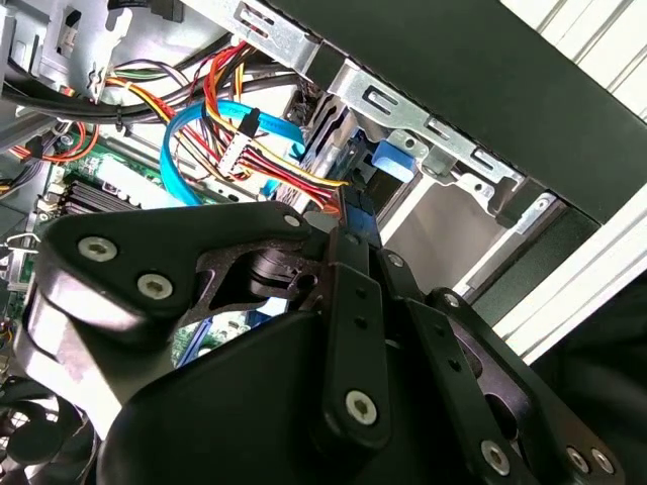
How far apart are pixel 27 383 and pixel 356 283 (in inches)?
14.80

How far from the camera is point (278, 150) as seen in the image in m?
0.301

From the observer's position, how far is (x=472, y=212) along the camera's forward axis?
0.730 feet

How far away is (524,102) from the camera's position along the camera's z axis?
0.132 m

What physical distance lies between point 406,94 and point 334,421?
4.17 inches

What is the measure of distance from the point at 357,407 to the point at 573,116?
0.416ft

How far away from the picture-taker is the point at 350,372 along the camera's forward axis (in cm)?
7.0

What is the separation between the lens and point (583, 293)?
1.332ft

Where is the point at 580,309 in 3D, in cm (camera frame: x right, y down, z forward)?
(27.3, 7.3, 41.8)

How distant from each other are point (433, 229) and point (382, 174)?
4.25 inches

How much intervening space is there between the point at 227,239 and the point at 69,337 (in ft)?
0.120

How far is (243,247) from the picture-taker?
0.097 metres

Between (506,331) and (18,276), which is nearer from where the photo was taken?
(18,276)

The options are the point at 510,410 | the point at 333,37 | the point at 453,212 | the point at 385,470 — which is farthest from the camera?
the point at 453,212

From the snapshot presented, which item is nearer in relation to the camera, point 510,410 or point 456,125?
point 510,410

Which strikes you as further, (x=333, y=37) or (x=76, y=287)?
(x=333, y=37)

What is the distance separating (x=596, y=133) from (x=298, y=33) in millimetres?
108

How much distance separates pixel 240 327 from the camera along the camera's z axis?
1.271 feet

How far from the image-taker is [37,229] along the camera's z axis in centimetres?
31.5

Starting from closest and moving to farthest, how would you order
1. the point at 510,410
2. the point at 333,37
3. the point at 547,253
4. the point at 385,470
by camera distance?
the point at 385,470
the point at 510,410
the point at 333,37
the point at 547,253

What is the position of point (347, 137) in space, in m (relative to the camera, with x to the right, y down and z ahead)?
(0.010, -0.042, 0.165)

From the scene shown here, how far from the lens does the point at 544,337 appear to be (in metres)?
0.440

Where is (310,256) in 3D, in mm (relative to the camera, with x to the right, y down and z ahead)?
(-3, 4, 114)
